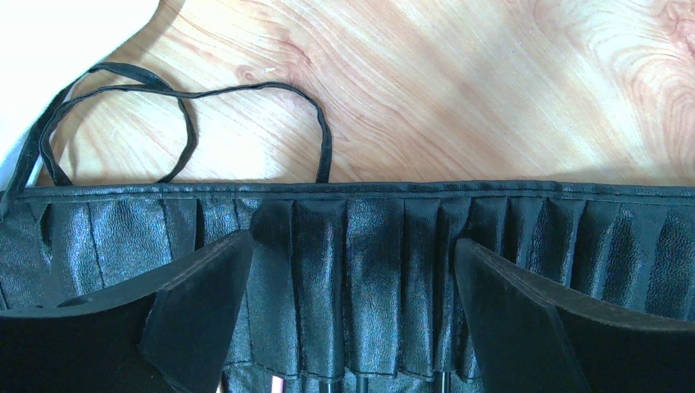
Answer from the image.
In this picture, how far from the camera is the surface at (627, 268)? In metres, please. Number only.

0.134

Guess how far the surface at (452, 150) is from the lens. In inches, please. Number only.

5.6

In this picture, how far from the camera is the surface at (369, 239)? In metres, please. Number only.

0.143

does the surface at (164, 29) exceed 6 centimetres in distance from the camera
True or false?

true

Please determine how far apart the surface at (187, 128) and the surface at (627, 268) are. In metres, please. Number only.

0.184

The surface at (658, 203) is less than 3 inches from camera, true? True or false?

false

